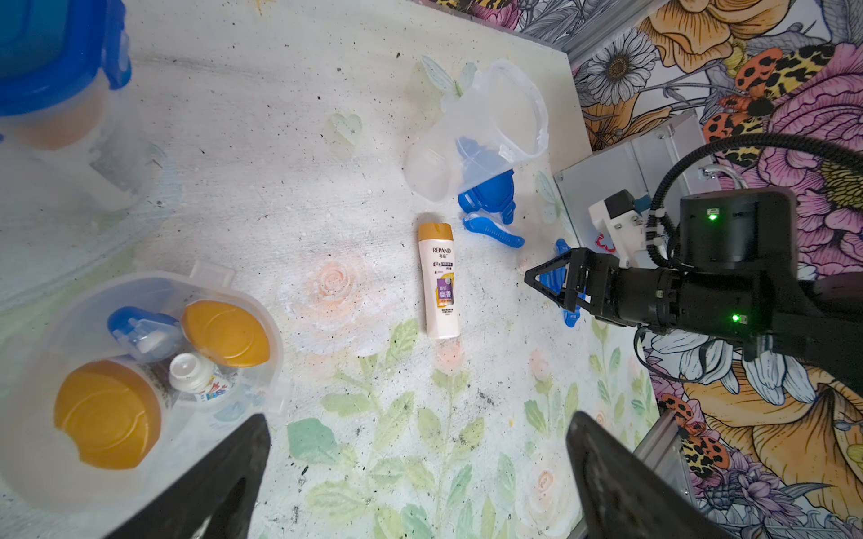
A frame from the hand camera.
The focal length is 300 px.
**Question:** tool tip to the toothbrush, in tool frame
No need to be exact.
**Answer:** 5 inches left / 0 inches up / 2 inches forward

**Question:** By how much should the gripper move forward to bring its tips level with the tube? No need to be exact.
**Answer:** Approximately 2 inches

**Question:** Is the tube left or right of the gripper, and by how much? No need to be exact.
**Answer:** 4 inches left

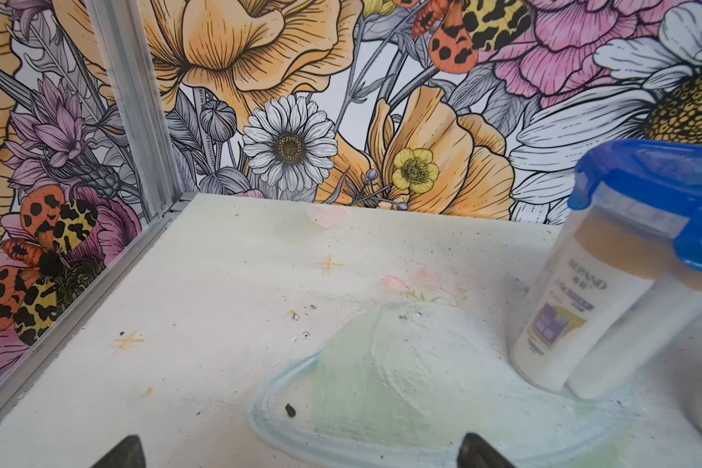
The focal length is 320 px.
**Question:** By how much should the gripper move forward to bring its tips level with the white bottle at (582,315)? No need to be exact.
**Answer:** Approximately 4 inches

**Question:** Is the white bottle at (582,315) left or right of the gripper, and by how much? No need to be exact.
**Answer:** 6 inches right

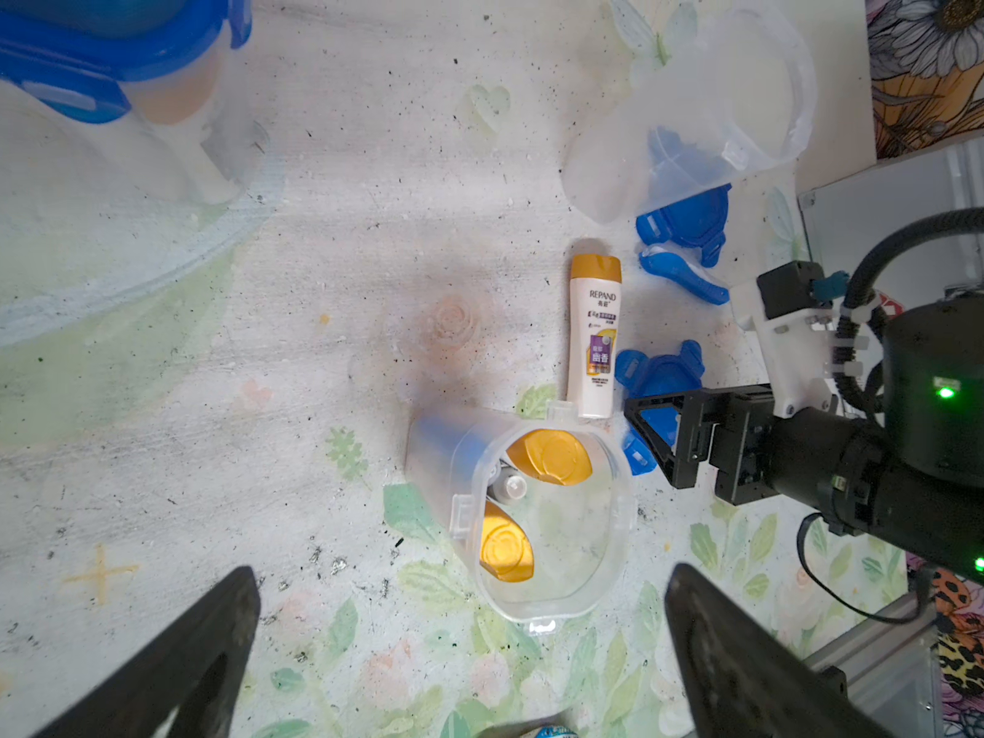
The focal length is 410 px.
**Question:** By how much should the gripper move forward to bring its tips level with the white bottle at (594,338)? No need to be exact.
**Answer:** Approximately 9 inches

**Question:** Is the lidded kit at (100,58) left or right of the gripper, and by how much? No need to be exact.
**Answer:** 4 inches left

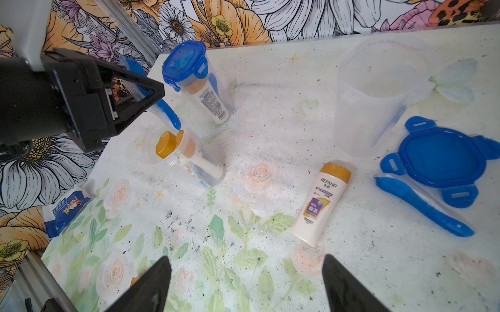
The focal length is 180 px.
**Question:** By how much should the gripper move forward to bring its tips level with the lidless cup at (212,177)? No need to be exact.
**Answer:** Approximately 9 inches

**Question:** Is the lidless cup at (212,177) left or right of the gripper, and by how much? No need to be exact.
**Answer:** 3 inches left

